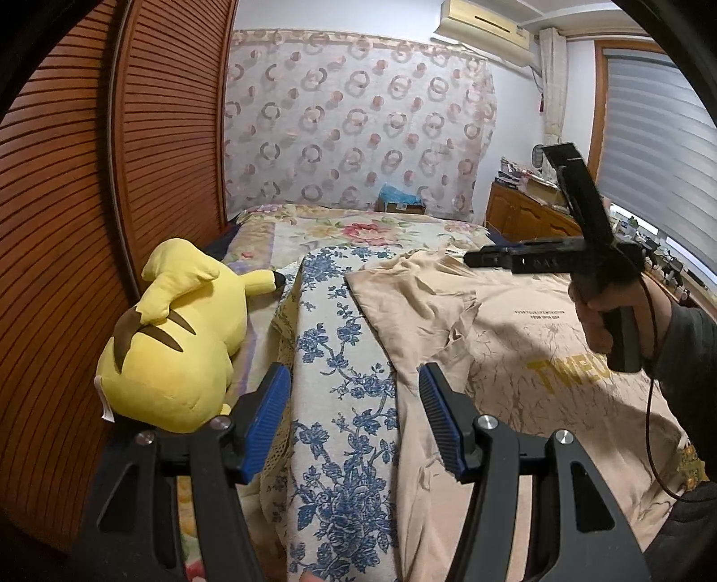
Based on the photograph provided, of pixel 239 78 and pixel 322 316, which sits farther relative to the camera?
pixel 239 78

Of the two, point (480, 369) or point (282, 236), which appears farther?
point (282, 236)

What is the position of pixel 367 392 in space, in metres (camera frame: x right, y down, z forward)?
(0.009, 0.077, 0.213)

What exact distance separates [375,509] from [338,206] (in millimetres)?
2184

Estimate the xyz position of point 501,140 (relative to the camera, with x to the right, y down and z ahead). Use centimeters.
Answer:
(130.0, -140.4, 192.3)

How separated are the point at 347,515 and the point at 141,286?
0.70 m

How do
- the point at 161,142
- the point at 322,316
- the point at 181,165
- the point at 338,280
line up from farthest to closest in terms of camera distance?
1. the point at 181,165
2. the point at 161,142
3. the point at 338,280
4. the point at 322,316

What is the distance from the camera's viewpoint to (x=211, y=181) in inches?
38.33

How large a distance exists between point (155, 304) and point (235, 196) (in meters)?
1.92

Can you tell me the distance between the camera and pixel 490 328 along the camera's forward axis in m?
0.29

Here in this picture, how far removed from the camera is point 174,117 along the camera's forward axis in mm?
560

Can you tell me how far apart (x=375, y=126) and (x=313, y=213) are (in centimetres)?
103.5

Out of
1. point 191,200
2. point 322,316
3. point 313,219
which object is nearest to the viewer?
point 322,316

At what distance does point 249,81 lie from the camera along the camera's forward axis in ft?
4.79

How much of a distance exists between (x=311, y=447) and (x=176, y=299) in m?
0.39

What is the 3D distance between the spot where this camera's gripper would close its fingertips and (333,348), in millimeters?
123

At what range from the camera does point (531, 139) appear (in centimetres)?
188.7

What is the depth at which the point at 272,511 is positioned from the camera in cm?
26.8

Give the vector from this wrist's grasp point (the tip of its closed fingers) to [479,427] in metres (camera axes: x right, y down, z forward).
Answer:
(0.038, 0.005, -0.059)

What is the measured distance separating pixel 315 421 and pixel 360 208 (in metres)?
2.15

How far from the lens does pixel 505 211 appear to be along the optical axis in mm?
2029

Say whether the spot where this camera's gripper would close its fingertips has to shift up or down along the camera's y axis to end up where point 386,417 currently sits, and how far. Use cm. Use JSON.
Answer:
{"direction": "down", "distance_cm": 5.6}

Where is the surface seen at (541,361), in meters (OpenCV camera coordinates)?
(0.204, 0.071, 0.247)

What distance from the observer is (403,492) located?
0.438ft

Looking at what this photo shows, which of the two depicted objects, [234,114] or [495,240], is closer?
[495,240]

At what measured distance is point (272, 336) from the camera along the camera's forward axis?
0.60 metres

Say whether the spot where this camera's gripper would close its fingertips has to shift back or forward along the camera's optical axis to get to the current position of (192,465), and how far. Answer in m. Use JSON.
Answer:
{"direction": "back", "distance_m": 0.077}
